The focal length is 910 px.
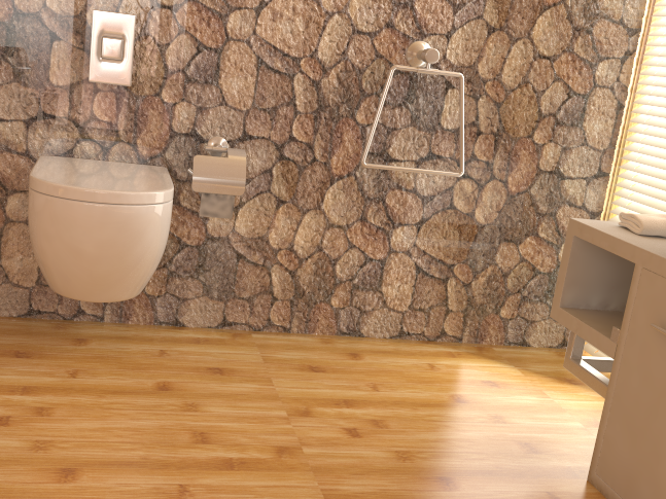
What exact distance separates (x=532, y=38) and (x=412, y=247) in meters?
0.75

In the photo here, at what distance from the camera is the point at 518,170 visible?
9.82 ft

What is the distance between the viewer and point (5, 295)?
271cm

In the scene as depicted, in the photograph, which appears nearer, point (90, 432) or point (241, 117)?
point (90, 432)

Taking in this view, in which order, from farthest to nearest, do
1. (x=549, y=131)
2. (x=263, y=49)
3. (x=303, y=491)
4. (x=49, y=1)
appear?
1. (x=549, y=131)
2. (x=263, y=49)
3. (x=49, y=1)
4. (x=303, y=491)

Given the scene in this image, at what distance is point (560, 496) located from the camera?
2.06 meters

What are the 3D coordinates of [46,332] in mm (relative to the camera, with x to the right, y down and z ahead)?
(-848, 247, 2667)

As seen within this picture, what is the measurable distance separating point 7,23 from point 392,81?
1.13 meters

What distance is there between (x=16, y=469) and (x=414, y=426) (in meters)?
1.00

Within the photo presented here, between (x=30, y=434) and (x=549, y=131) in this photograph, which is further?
(x=549, y=131)

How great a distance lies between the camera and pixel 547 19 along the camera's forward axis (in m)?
2.90

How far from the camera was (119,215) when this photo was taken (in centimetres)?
223

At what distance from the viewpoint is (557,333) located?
10.4 feet

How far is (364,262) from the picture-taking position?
2.95m

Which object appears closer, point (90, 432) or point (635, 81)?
point (90, 432)

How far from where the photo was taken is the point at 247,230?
2.83m

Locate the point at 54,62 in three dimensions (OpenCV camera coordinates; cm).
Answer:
(-79, -53, 259)

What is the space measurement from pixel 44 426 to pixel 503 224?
5.37 ft

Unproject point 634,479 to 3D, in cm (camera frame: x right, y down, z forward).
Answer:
(65, 50, 199)

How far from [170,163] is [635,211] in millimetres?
1469

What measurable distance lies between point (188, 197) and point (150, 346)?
466mm

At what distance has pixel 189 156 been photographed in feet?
8.99

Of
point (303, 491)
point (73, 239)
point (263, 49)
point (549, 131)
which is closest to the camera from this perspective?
point (303, 491)
